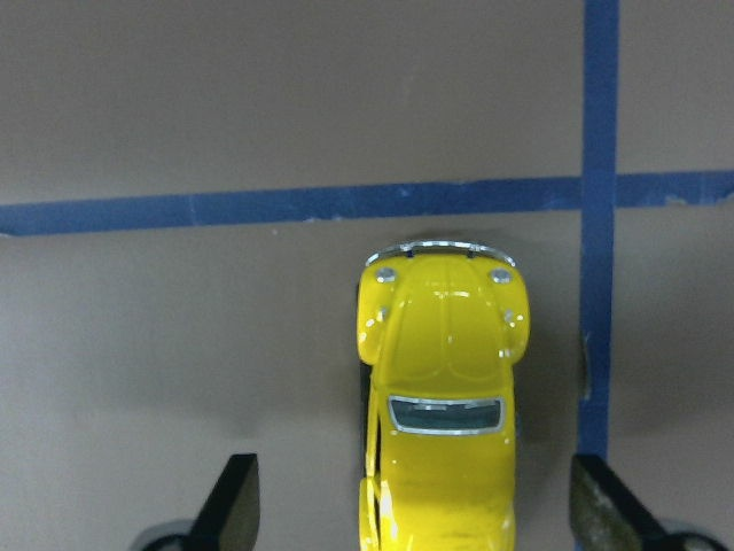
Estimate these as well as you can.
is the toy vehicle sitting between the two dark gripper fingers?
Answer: Yes, it's between the two fingers.
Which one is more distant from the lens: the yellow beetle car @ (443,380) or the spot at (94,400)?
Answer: the spot at (94,400)
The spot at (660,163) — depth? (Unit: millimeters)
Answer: 162 mm
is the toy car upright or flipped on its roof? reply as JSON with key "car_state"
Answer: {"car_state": "upright"}
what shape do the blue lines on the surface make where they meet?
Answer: They make a cross shape.
